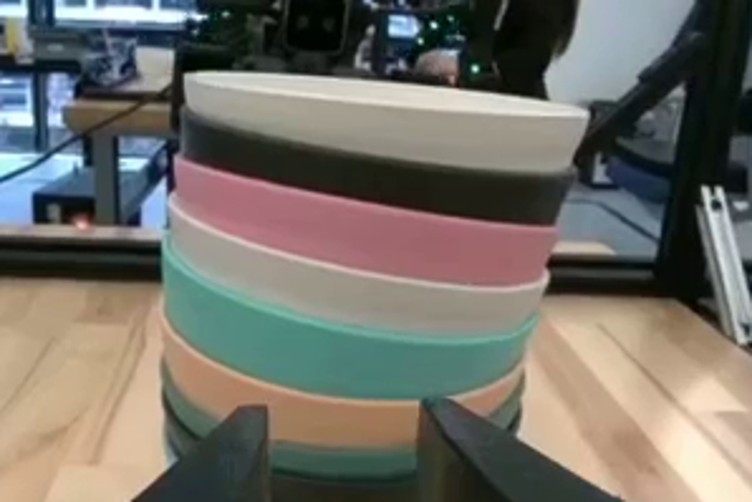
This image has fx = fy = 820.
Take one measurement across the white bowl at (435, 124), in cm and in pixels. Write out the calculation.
Physical span ≈ 12.2 cm
Opposite edges: (186, 97), (579, 141)
Span in pixels = √((579 - 186)² + (141 - 97)²) = 395 px
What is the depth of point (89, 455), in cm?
47.1
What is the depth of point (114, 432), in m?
0.497
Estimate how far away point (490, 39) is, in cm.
214.3
